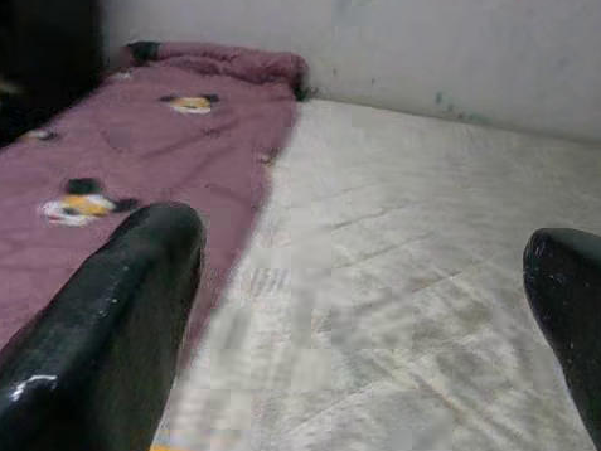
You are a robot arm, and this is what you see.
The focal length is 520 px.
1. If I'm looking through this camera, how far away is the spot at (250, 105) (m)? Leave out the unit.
1.234
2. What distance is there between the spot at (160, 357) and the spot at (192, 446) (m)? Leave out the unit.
0.462
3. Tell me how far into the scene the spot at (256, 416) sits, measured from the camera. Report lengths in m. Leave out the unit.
0.534
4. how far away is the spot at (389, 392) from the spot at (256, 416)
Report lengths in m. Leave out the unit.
0.151
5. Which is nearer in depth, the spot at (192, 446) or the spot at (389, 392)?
spot at (192, 446)
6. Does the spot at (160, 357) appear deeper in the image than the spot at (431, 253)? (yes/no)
No
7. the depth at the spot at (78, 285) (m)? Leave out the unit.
0.071
